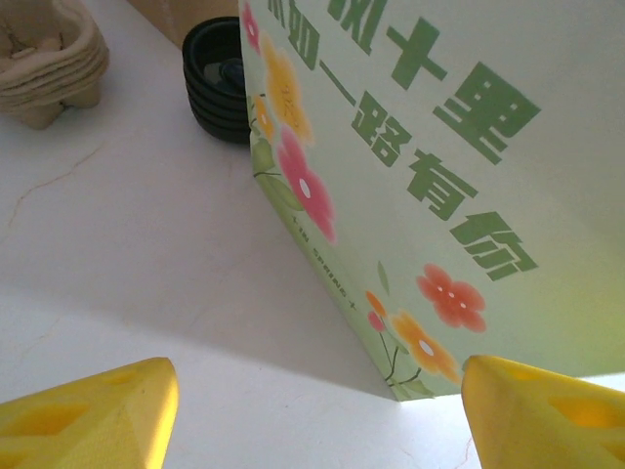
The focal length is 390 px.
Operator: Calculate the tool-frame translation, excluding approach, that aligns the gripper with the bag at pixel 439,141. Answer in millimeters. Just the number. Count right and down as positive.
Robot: [32, -50]
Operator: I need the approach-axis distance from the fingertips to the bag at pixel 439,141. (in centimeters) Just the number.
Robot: 3.3
